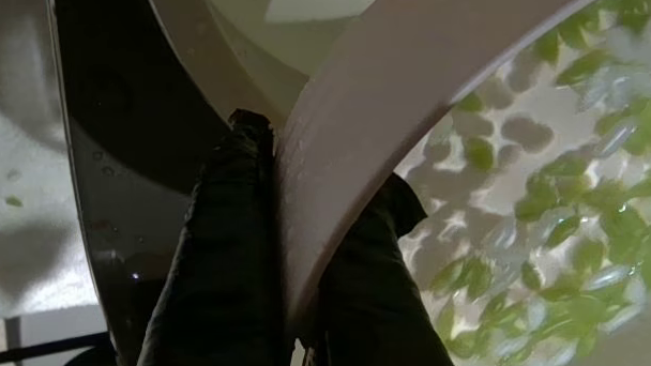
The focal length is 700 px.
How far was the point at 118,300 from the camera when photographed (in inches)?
7.19

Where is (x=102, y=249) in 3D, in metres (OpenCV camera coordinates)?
(-0.062, 0.018, 0.185)

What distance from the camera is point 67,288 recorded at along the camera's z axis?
382 mm

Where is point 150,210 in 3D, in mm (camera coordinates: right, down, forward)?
(-48, 7, 185)

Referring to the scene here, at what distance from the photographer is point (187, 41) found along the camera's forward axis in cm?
15.2

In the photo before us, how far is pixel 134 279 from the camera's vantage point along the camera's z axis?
0.185 metres

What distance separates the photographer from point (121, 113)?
16.8 cm

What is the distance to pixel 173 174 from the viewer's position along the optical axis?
7.20 inches

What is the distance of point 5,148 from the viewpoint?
0.324m

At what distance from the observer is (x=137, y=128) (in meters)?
0.171

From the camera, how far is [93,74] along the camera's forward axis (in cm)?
15.9
